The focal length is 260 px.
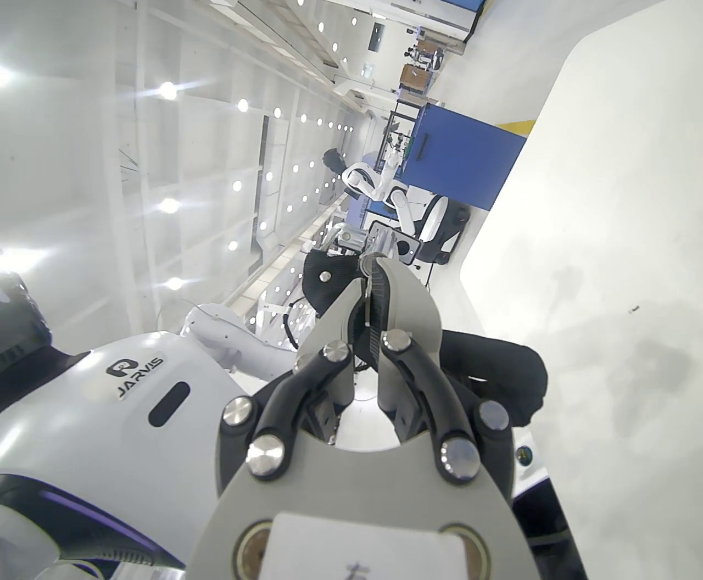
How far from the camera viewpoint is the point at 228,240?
4729 mm

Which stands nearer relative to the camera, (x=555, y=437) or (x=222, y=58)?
(x=555, y=437)

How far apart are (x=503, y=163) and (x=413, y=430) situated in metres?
1.38

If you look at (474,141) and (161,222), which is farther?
(161,222)

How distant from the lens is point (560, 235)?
398 mm

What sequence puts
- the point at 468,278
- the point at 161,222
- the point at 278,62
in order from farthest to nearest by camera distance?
the point at 278,62 → the point at 161,222 → the point at 468,278

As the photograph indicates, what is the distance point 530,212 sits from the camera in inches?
19.45

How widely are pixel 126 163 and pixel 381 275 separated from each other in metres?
3.73

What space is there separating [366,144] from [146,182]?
459.2 cm

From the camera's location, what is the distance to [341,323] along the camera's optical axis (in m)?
0.10

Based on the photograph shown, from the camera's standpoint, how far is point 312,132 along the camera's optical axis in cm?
581.3

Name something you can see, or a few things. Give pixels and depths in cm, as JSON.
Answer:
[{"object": "key", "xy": [367, 298], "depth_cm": 12.4}]

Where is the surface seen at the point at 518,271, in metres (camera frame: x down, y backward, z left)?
(-0.006, -0.469, -0.326)

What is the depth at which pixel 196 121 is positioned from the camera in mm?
3379

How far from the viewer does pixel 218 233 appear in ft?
14.48

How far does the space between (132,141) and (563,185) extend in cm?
373.2

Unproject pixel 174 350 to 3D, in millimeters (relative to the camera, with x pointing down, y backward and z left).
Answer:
(119, -405, 260)

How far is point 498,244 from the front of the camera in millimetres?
568
